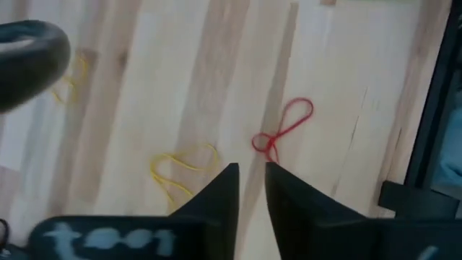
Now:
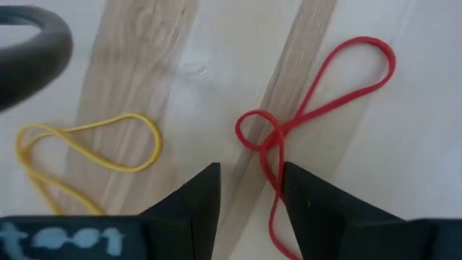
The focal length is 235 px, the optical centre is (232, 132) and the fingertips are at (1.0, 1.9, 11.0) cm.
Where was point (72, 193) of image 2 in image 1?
[176, 185]
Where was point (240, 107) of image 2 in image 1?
[252, 133]
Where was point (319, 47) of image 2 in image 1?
[281, 102]
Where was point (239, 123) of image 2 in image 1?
[252, 140]
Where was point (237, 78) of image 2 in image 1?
[247, 118]
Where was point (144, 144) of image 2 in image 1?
[209, 156]
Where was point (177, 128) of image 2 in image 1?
[224, 146]
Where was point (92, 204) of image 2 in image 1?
[185, 189]
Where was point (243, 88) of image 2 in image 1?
[250, 122]
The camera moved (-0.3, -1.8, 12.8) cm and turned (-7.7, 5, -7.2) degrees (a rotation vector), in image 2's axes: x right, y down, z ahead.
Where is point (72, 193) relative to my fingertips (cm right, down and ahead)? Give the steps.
Match in image 1: (176, 185)
Lens distortion: small
Without the rotation = (176, 185) rotated by (7.7, -5, 7.2) degrees = (151, 145)
Shift in x = 151 − 72 = 79 px
Pixels from centre = 151 − 232 = -81 px
Depth = (focal length × move right − pixels from centre × move ahead) ÷ shift = (235 × (-0.3) − (-81) × 12.8) ÷ 79 = (-70.5 − (-1036.8)) ÷ 79 = 966.3 ÷ 79 = 12.2 cm
Right of the camera = (x − centre x) × depth ÷ focal length = (72 − 232) × 12.2 ÷ 235 = -8.3 cm
Down from the camera = (y − centre y) × depth ÷ focal length = (193 − 132) × 12.2 ÷ 235 = 3.2 cm
From the fingertips = (right, down, depth) − fingertips = (-8.3, 3.2, 12.2) − (1.0, 1.9, 11.0) = (-9.3, 1.3, 1.2) cm
If I closed now, would that point be between the fingertips? no
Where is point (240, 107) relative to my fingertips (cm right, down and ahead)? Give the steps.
Match in image 1: (252, 133)
Lens distortion: small
Without the rotation = (252, 133) rotated by (7.7, -5, 7.2) degrees = (233, 103)
Shift in x = 233 − 240 = -7 px, too small to triangulate
Depth ≈ 10.3 cm
Right of the camera = (x − centre x) × depth ÷ focal length = (240 − 232) × 10.3 ÷ 235 = 0.4 cm
Down from the camera = (y − centre y) × depth ÷ focal length = (107 − 132) × 10.3 ÷ 235 = -1.1 cm
From the fingertips = (right, down, depth) − fingertips = (0.4, -1.1, 10.3) − (1.0, 1.9, 11.0) = (-0.6, -3.0, -0.7) cm
If I closed now, would that point be between the fingertips? no
